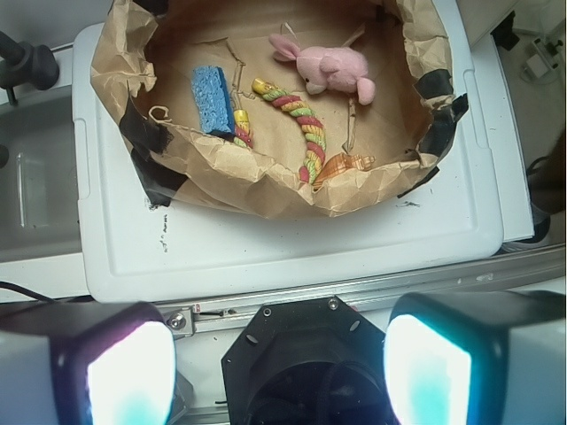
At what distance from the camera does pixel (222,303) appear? I'd say 275 mm.
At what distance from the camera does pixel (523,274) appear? I'd say 270 mm.
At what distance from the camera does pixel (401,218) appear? I'd say 277 mm.
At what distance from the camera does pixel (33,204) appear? I'd say 296 mm.
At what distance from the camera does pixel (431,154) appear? I'd say 187 mm.
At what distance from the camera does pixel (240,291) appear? I'd say 275 mm.
